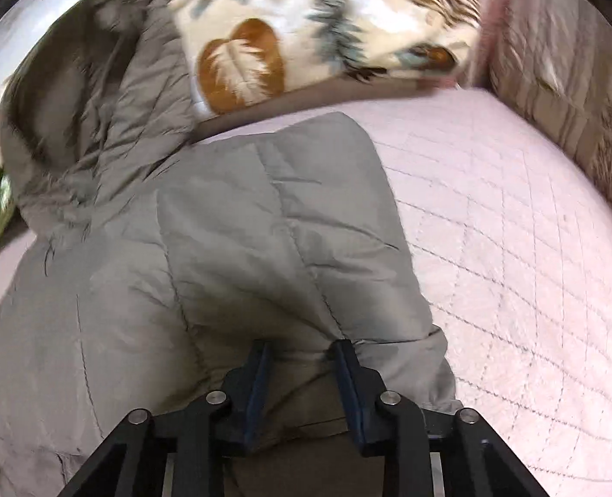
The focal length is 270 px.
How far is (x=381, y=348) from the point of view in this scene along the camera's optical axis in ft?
0.36

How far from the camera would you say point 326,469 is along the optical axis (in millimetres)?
84

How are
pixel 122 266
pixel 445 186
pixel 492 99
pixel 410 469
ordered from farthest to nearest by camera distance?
pixel 492 99 → pixel 445 186 → pixel 122 266 → pixel 410 469

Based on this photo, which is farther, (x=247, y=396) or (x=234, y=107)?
(x=234, y=107)

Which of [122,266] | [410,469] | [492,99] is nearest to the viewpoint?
[410,469]

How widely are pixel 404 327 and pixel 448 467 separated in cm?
6.8

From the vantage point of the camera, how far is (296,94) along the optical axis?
0.29 meters

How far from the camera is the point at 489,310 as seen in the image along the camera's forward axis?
0.442ft

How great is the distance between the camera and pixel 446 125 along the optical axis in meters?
0.26

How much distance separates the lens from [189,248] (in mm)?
132

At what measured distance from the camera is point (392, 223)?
0.443 feet

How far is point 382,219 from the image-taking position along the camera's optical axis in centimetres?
13.3

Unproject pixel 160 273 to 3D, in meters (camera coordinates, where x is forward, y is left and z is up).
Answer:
(0.130, 0.080, -0.012)

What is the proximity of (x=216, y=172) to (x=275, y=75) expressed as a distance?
0.18 metres

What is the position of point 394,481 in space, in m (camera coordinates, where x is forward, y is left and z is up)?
(0.040, -0.021, -0.052)

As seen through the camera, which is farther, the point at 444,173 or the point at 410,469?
the point at 444,173

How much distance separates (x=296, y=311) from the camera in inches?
4.64

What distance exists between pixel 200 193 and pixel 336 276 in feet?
0.30

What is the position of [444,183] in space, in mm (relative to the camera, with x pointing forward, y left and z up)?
(200, -117, 58)

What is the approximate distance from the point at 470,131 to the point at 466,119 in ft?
0.12

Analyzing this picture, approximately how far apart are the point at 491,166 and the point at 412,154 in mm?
85

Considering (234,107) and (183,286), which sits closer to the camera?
(183,286)

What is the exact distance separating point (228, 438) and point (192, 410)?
0.01 metres
